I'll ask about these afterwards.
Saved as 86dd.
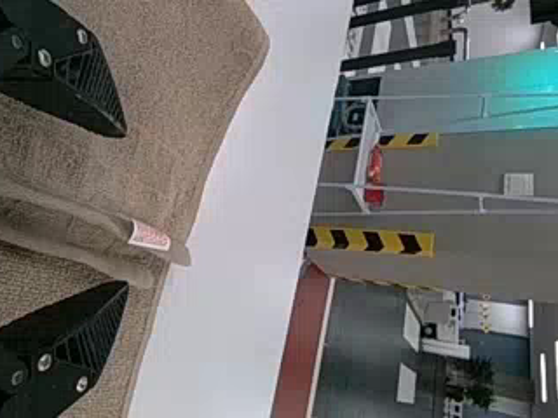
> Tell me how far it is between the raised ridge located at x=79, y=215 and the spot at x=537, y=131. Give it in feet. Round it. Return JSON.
{"value_ft": 7}
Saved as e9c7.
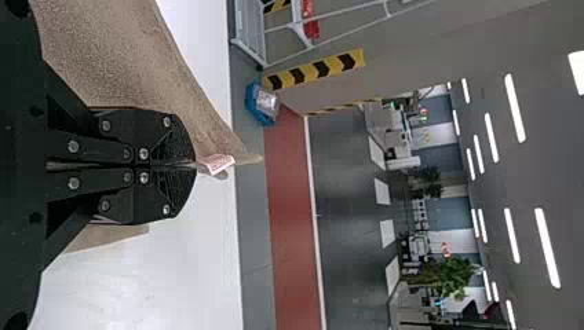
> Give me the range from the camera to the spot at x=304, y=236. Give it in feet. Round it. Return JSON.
{"value_ft": 9}
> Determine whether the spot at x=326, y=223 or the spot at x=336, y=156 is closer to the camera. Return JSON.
{"value": "spot at x=326, y=223"}
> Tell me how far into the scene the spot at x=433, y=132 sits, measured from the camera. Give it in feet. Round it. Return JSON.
{"value_ft": 43}
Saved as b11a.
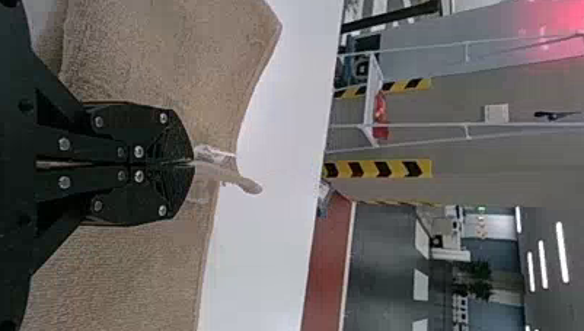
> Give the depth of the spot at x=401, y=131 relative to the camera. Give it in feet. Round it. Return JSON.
{"value_ft": 7}
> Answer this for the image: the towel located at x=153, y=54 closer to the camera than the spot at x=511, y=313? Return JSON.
{"value": true}
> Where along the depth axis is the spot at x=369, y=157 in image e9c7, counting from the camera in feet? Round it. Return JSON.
{"value_ft": 21}
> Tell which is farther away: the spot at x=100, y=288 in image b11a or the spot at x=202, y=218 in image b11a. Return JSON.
{"value": "spot at x=202, y=218 in image b11a"}
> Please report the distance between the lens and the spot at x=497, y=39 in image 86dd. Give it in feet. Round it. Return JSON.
{"value_ft": 28}
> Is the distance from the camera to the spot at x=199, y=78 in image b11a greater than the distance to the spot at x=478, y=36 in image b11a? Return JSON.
{"value": false}
